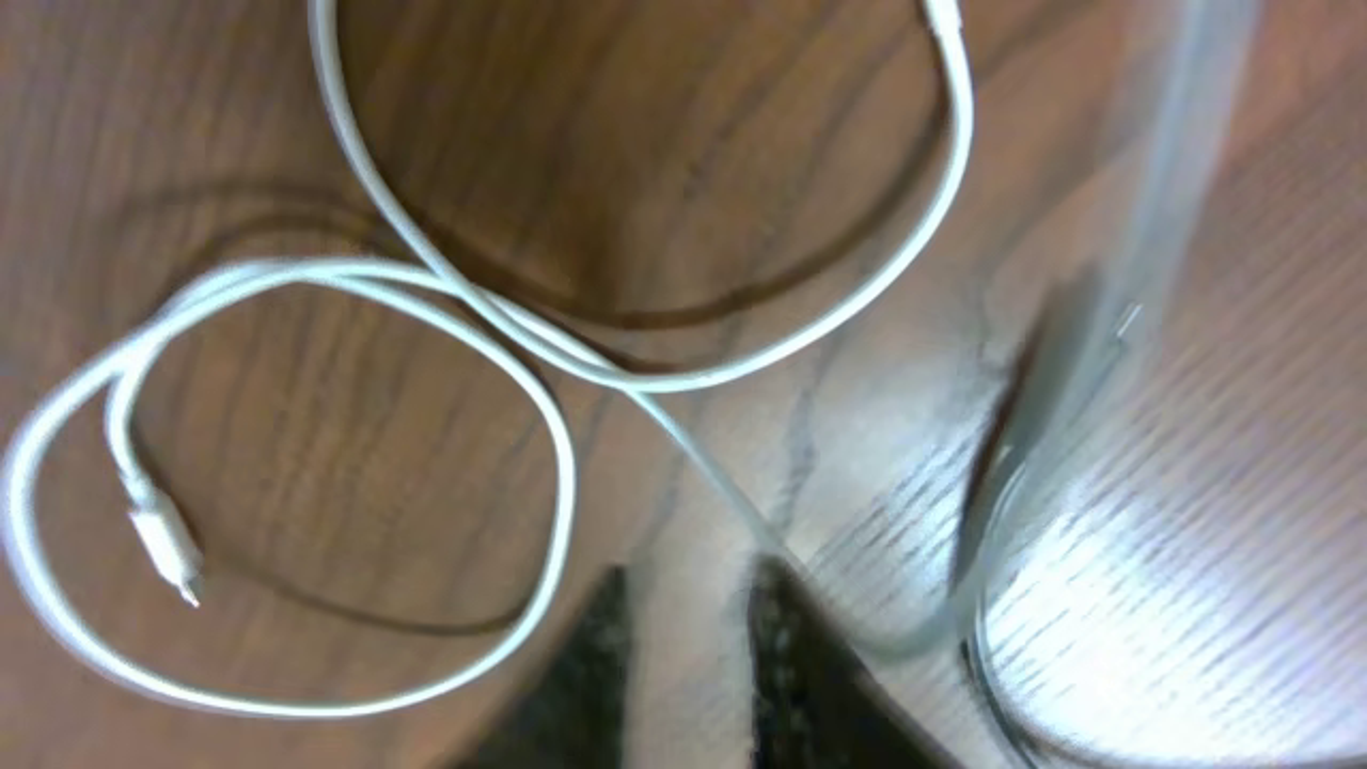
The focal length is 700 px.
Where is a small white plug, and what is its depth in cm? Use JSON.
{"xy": [174, 552], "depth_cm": 15.7}
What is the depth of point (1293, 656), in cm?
14.8
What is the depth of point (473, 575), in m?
0.153
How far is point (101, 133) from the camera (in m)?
0.124
